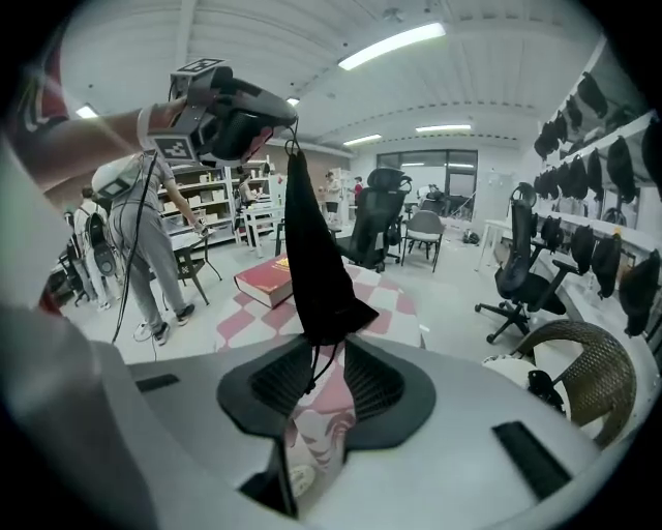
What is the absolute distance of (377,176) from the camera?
1.029m

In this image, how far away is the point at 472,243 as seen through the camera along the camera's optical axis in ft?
9.897

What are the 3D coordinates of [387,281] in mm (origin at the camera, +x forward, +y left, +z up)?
(487, -190, -73)

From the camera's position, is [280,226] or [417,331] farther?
[280,226]

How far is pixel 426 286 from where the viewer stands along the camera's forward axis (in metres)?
1.579

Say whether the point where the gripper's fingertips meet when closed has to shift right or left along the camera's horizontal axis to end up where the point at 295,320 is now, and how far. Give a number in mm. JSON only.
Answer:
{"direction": "left", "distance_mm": 70}

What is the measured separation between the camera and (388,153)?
15.356 ft

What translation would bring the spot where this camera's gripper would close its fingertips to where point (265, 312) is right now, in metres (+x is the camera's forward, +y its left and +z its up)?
(0.250, 0.150, -0.079)

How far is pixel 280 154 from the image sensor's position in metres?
3.925

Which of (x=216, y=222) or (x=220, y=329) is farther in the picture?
(x=216, y=222)

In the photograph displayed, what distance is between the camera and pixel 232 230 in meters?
3.292

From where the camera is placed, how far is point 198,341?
94.4cm

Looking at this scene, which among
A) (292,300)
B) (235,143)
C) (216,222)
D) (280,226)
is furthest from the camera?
(216,222)

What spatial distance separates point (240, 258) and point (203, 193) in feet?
6.001

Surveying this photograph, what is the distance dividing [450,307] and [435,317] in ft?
0.794

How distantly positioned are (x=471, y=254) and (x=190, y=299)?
4556 mm

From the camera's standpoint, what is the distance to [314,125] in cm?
342.7

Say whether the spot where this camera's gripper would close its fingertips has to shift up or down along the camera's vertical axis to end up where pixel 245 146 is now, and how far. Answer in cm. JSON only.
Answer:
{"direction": "up", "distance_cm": 20.2}

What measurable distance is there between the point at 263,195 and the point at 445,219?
513.7 centimetres

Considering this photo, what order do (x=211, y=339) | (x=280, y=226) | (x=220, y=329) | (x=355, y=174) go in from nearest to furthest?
(x=220, y=329)
(x=211, y=339)
(x=280, y=226)
(x=355, y=174)

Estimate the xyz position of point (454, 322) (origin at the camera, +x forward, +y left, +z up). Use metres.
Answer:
(1.046, -1.055, -0.537)

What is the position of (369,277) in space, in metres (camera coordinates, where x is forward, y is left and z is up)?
(0.512, -0.137, -0.065)

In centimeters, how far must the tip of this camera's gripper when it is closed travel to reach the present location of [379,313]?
28.8

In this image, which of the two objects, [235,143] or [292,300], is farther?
[292,300]

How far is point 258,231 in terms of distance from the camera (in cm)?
374.9

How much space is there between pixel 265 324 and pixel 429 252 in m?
3.015

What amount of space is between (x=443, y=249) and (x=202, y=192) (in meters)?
5.127
